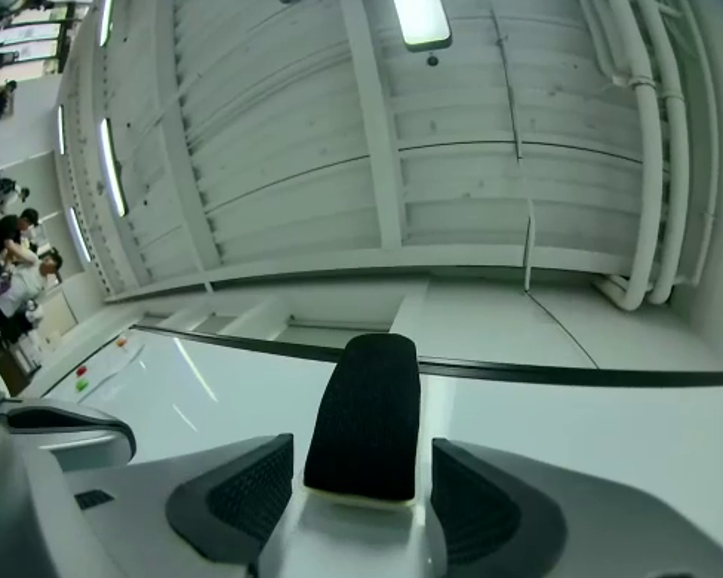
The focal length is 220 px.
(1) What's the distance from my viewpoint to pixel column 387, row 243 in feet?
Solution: It's roughly 3.8 feet from the lens.
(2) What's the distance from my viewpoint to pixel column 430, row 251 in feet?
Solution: It's roughly 3.6 feet from the lens.
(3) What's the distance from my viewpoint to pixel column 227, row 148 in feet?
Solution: It's roughly 4.8 feet from the lens.
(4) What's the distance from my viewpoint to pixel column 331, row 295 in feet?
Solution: It's roughly 4.2 feet from the lens.
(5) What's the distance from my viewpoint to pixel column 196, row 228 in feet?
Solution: It's roughly 5.7 feet from the lens.
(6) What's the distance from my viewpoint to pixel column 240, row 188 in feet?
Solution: It's roughly 5.2 feet from the lens.
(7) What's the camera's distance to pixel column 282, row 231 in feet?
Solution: Approximately 5.2 feet.
